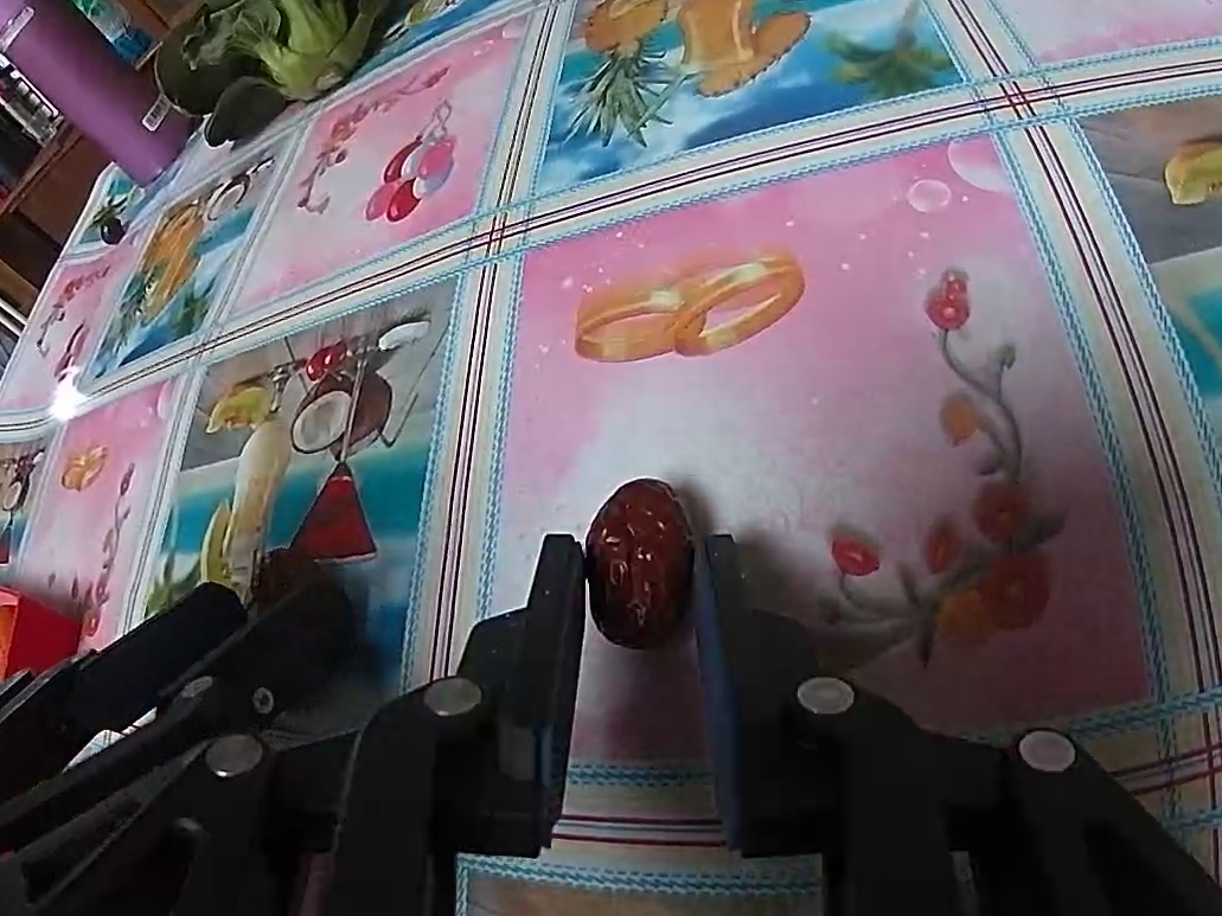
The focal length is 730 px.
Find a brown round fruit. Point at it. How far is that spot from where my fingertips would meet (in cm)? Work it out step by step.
Where the fingertips would meet: pixel (643, 568), depth ~ 12.9 cm
Brown round fruit: pixel (643, 537), depth ~ 11.9 cm
Forward = object depth - fingertip depth = 11.9 - 12.9 = -1.0 cm
Right of the fingertips ~ 0.0 cm
Down from the fingertips ~ -0.8 cm
Total distance = sqrt(forward**2 + right**2 + down**2) = sqrt((-1.0)**2 + 0.0**2 + (-0.8)**2) = 1.3 cm
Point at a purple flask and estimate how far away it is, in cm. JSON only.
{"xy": [109, 98], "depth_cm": 39.1}
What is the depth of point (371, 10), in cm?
34.4
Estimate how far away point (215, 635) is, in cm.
15.6
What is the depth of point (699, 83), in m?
0.207
